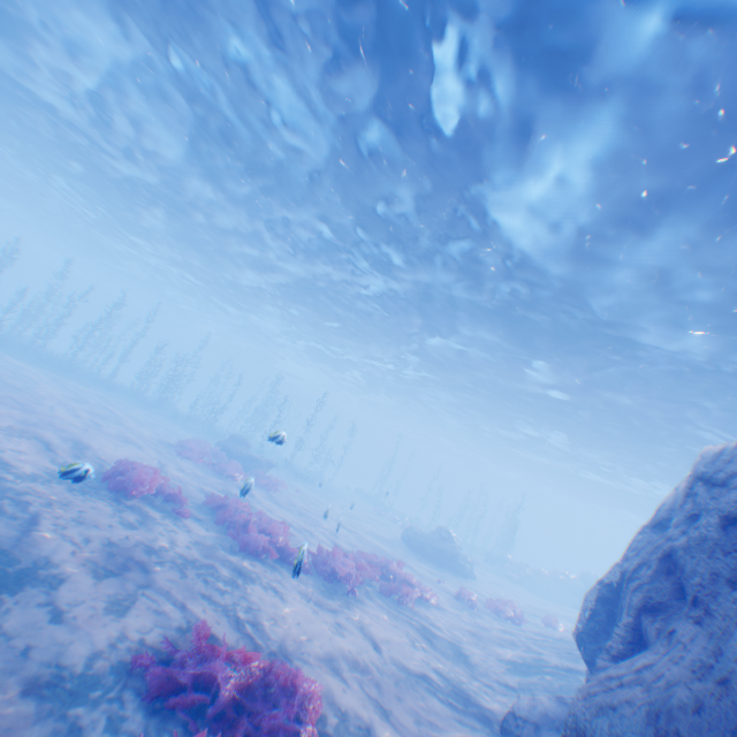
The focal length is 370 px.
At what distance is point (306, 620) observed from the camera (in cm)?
802

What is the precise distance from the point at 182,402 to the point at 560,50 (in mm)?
63114

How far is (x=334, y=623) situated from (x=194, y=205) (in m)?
22.7

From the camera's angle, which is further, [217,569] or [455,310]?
[455,310]

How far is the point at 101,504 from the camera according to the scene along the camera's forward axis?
28.9ft

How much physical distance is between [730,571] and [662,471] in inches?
1180

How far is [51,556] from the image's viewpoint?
6223 millimetres

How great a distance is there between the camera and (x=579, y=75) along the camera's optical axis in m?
7.88

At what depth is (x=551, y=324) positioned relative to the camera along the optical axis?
16.8 m

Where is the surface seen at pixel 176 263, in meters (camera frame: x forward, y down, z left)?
(34.78, -9.95, 18.10)

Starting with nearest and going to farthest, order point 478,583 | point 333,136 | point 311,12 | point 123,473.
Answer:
point 311,12 < point 123,473 < point 333,136 < point 478,583

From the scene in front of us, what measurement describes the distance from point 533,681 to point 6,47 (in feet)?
98.6

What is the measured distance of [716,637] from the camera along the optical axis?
4.22 metres

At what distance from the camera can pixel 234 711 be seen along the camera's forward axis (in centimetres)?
489

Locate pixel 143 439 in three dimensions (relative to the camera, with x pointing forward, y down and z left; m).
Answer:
(18.16, 3.49, 11.09)

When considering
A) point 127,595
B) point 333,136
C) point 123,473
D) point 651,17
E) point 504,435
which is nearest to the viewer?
point 127,595

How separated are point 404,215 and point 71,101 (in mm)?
17154

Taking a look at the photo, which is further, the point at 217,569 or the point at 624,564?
the point at 217,569

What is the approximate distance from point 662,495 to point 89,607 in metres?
43.1

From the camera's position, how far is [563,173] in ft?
32.9

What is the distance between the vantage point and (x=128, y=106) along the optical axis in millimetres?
15891

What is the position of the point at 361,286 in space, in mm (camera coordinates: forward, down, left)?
(21875, -4888, 444)

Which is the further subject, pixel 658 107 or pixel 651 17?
pixel 658 107
